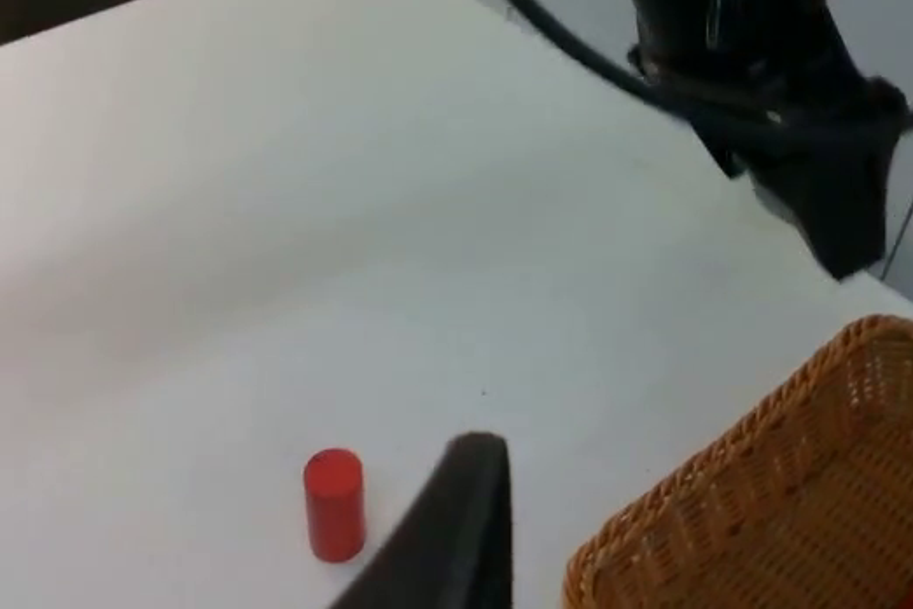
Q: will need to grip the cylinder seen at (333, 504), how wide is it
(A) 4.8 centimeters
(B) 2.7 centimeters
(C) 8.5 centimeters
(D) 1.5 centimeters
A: (B)
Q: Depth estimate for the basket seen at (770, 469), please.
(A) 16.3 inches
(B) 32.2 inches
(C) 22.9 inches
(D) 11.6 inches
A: (C)
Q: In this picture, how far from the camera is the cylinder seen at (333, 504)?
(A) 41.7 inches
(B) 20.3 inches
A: (B)
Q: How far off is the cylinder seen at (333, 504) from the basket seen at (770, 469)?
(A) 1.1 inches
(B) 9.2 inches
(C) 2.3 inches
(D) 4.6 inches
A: (B)
